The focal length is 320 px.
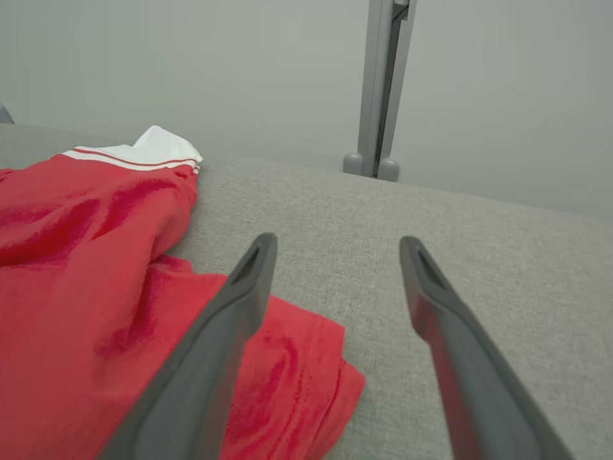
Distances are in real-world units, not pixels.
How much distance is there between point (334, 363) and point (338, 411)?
0.020 m

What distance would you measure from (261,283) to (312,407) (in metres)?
0.074

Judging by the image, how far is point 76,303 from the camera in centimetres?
15.6

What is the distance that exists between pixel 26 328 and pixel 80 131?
0.832 metres

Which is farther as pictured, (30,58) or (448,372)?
(30,58)

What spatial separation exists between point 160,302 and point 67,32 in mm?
760

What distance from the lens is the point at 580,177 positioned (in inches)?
18.45

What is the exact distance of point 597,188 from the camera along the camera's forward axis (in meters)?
0.468

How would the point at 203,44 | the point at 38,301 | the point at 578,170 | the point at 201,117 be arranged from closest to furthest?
1. the point at 38,301
2. the point at 578,170
3. the point at 203,44
4. the point at 201,117

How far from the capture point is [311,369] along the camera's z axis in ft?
0.472

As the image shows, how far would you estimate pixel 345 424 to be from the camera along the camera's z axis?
136 mm

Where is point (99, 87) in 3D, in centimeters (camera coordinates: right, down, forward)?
(-44.7, -30.9, 70.8)

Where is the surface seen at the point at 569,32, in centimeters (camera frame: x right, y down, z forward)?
(34.9, -26.4, 36.6)

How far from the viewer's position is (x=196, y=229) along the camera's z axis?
0.248 m

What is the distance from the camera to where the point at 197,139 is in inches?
27.78

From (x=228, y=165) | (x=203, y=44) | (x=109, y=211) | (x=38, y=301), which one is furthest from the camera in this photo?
(x=203, y=44)

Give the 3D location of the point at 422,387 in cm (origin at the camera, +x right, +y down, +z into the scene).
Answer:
(6.0, 8.1, 15.6)

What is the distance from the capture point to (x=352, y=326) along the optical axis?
18.2 centimetres

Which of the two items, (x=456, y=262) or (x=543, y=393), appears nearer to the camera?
(x=543, y=393)

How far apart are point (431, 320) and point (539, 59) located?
508mm

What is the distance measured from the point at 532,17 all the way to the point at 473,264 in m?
0.388

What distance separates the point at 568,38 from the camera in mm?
370

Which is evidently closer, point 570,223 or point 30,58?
point 570,223
